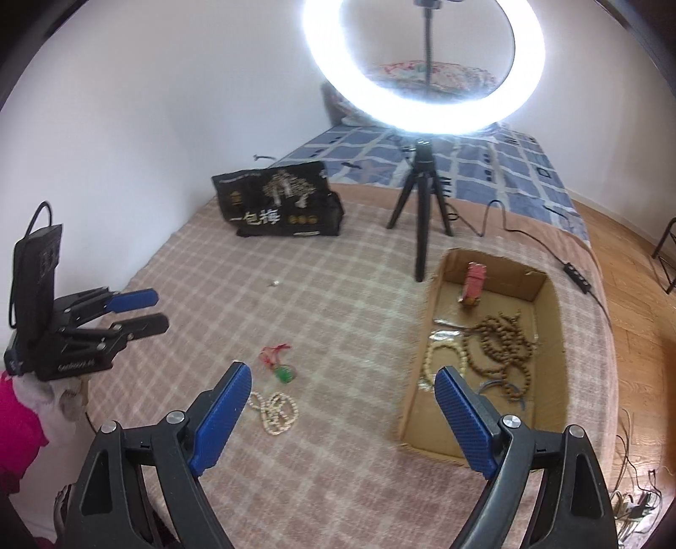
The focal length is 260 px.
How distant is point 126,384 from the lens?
0.315 metres

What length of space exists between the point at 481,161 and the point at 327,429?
873mm

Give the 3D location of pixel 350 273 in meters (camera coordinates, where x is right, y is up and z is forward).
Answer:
(0.016, 0.031, 0.402)

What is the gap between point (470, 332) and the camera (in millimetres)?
303

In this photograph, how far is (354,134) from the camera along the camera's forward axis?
921 millimetres

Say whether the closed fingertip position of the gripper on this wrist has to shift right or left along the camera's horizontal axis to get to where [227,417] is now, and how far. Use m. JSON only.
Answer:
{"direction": "left", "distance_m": 0.044}

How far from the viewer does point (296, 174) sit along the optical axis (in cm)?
38.7

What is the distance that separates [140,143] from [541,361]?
33.37 inches

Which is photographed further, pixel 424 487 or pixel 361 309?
pixel 361 309

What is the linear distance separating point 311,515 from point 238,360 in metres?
0.220

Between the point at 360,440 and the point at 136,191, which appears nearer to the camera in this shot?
the point at 360,440

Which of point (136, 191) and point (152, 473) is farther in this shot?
point (136, 191)

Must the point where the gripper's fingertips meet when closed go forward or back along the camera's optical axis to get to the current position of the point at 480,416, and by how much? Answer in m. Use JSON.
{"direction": "back", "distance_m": 0.056}

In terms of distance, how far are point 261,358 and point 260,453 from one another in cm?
12.6

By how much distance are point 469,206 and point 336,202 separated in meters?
0.289

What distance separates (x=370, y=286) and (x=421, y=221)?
0.121 m

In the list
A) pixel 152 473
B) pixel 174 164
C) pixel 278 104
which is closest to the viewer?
pixel 152 473

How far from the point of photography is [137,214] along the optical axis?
1.505ft

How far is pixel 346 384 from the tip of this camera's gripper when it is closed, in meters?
0.176

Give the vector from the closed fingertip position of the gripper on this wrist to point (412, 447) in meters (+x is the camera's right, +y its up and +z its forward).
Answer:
(0.074, -0.123, 0.099)

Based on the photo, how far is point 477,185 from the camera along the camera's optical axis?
57.8 cm

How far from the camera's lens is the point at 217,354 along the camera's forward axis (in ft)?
1.105

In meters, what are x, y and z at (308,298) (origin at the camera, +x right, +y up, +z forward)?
(-0.046, -0.008, 0.381)

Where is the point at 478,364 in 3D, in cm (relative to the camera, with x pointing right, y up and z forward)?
(16.8, -8.6, 27.5)

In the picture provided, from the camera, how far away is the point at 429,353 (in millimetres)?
293

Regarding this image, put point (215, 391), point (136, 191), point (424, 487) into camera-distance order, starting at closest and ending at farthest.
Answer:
point (215, 391)
point (424, 487)
point (136, 191)

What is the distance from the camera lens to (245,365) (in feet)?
0.355
